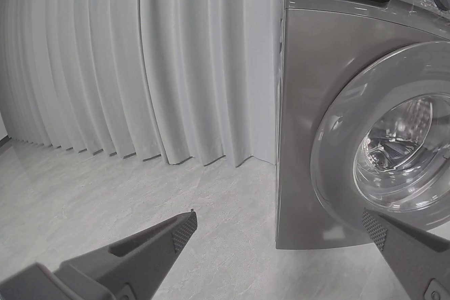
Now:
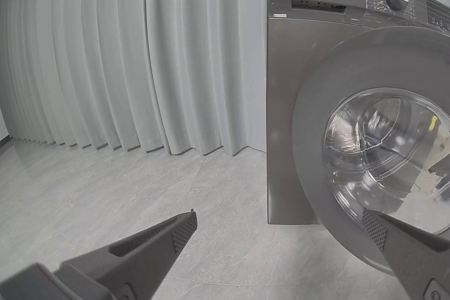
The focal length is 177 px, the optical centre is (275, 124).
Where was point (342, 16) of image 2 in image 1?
[383, 12]
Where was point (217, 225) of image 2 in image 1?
[220, 248]
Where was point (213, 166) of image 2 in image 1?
[215, 177]
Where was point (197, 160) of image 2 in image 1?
[197, 170]
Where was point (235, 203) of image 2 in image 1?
[239, 222]
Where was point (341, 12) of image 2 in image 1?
[381, 6]
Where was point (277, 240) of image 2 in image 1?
[286, 267]
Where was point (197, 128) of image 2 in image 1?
[197, 136]
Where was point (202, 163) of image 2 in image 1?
[203, 174]
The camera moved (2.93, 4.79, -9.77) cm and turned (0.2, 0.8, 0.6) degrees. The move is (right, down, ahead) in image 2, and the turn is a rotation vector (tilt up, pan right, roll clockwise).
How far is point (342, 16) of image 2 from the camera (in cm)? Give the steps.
In image 1: (383, 12)
Lens distortion: too large to triangulate
Estimated depth ≈ 33.8 cm
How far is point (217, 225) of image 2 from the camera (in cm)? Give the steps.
In image 1: (220, 248)
Lens distortion: too large to triangulate
Estimated depth ≈ 65.2 cm
